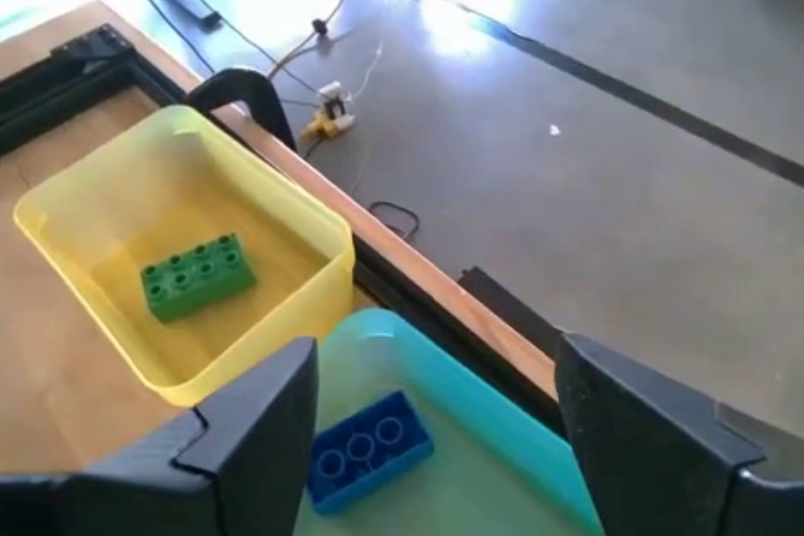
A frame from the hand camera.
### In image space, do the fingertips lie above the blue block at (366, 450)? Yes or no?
Yes.

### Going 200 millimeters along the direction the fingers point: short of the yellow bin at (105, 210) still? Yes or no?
Yes.

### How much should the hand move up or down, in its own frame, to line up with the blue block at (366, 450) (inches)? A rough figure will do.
Down: 5 inches.

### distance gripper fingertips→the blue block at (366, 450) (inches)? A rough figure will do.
~7 inches.

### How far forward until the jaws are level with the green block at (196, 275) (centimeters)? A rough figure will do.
~23 centimeters.

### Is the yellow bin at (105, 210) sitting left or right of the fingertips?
Left.

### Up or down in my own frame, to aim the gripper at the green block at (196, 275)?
Down.

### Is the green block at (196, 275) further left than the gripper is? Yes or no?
Yes.

